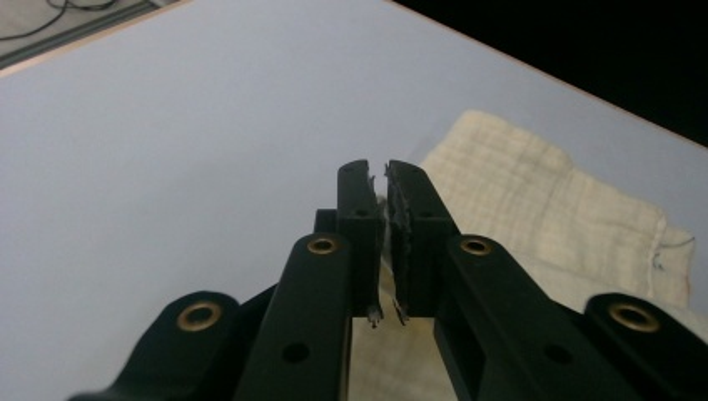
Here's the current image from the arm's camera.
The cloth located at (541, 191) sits 0.212 m from the camera.
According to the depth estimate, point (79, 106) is 0.221 m from the camera.
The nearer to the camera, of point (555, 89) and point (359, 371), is point (359, 371).
